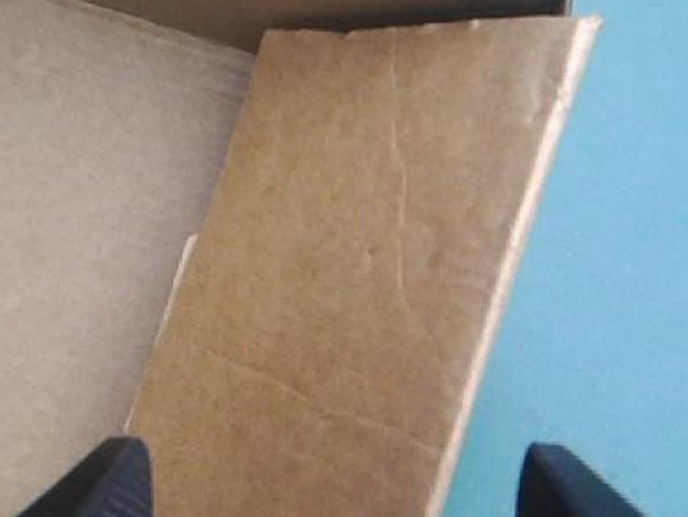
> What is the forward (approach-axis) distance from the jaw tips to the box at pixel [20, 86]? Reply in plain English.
Counting only the direction the gripper points, the box at pixel [20, 86] is ahead of the jaw tips by 17.9 centimeters.
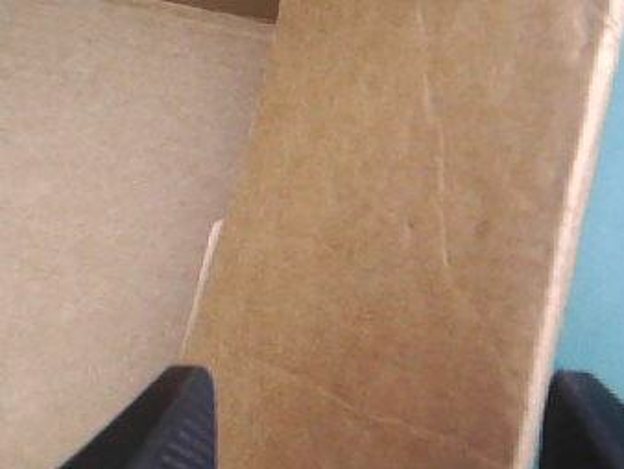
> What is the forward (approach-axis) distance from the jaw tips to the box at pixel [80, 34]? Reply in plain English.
Counting only the direction the gripper points, the box at pixel [80, 34] is ahead of the jaw tips by 17.1 centimeters.
